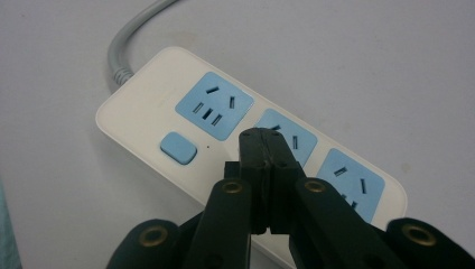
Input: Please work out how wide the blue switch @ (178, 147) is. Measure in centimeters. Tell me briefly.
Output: For the blue switch @ (178, 147), the width is 1.2 centimeters.
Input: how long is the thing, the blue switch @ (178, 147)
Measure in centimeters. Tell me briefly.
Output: Along its longest axis, the blue switch @ (178, 147) measures 1.8 centimeters.
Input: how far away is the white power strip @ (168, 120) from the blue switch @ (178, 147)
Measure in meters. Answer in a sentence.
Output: The real-world distance between the blue switch @ (178, 147) and the white power strip @ (168, 120) is approximately 0.017 meters.
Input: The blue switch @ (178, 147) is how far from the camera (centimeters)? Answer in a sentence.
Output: The distance from the camera to the blue switch @ (178, 147) is 12.5 centimeters.
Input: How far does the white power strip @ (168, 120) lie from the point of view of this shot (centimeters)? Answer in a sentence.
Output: The camera is separated from the white power strip @ (168, 120) by 13.1 centimeters.
